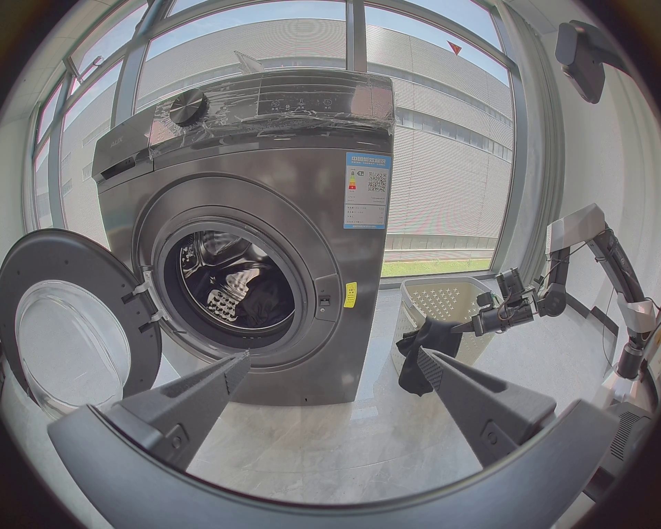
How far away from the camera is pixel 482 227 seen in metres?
1.202

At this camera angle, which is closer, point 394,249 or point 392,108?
point 392,108

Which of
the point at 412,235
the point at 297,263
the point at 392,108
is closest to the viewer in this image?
the point at 392,108

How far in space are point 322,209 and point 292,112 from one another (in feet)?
0.457

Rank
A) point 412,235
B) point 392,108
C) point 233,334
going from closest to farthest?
point 392,108 < point 233,334 < point 412,235

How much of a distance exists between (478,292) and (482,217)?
38.82 inches

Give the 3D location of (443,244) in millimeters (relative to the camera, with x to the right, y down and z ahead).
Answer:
(872, -155, 1227)

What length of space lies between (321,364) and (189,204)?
17.16 inches

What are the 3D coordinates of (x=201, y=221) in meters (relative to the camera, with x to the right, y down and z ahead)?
(-0.206, -0.068, 0.245)

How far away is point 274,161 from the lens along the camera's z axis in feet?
0.713

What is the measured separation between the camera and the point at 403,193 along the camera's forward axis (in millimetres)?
1028

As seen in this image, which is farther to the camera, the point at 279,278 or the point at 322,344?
the point at 279,278

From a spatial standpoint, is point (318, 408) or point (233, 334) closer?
point (233, 334)

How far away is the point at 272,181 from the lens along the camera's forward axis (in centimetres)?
23.0

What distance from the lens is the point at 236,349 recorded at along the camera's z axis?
37.5 cm

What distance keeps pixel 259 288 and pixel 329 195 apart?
1.119 ft

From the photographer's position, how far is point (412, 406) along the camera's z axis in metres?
0.500

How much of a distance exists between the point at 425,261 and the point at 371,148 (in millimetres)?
1252

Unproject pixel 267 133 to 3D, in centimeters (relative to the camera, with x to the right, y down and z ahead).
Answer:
(-8.3, -17.4, 19.8)

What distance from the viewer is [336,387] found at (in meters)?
0.461

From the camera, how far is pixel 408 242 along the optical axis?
1181 millimetres

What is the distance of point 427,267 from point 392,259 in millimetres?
330

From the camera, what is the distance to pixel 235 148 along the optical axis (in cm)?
20.2
